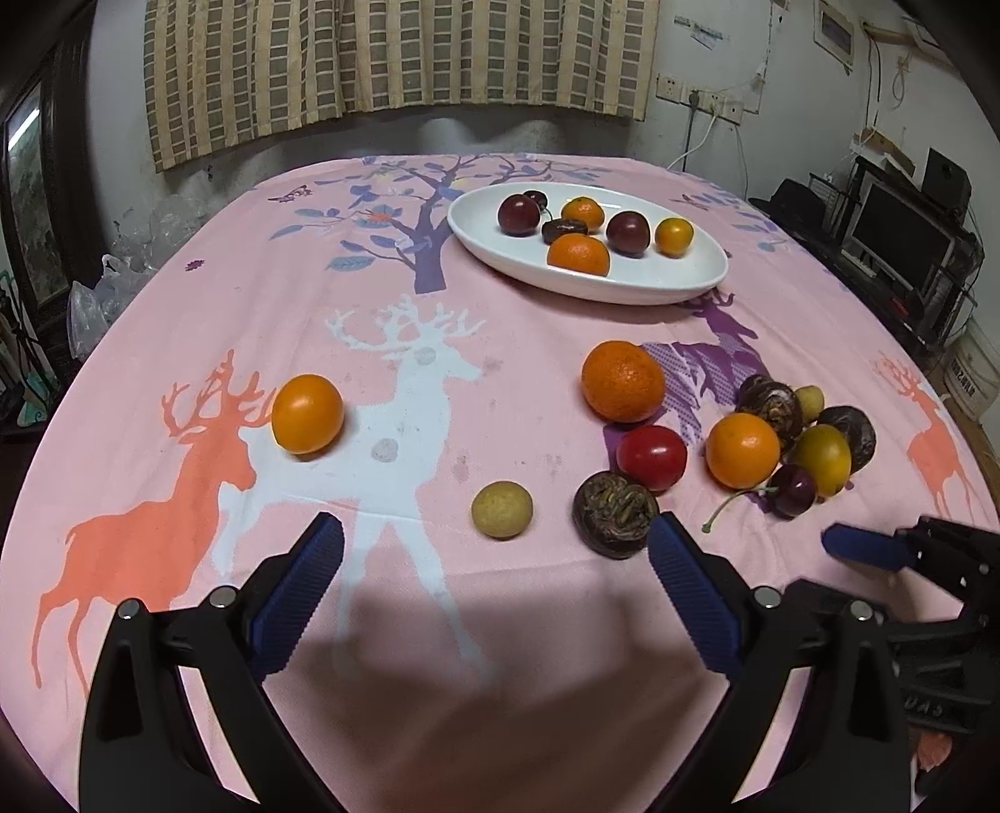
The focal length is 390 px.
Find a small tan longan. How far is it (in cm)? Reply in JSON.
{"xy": [502, 510], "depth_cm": 14.2}
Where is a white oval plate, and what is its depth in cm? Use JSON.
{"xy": [655, 286], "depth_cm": 22.3}
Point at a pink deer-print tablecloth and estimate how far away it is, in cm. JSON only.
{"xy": [407, 388], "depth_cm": 20.4}
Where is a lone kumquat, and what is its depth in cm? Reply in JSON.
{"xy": [307, 412], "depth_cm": 15.9}
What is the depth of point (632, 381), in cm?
17.1
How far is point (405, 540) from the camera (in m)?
0.148
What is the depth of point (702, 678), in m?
0.106
